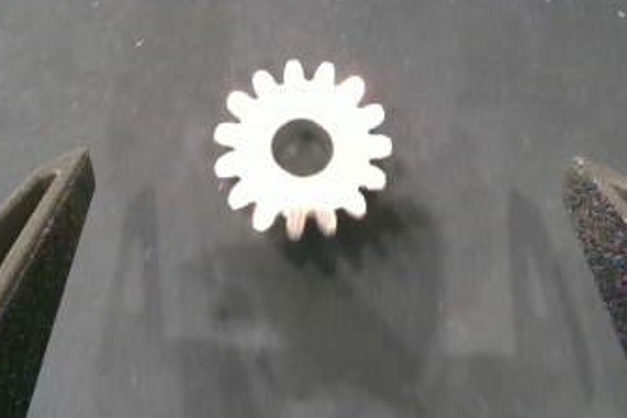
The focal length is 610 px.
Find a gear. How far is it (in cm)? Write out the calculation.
Position in the image: (308, 107)
Endpoints: (303, 69), (303, 230)
Size in the image = 230 − 69 = 161 px
Physical size ≈ 3.8 cm
Depth = focal length × physical size ÷ size in the image = 610 × 3.8 ÷ 161 = 14.4 cm
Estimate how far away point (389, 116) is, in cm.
17.1
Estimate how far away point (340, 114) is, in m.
0.145
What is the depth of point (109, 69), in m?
0.173
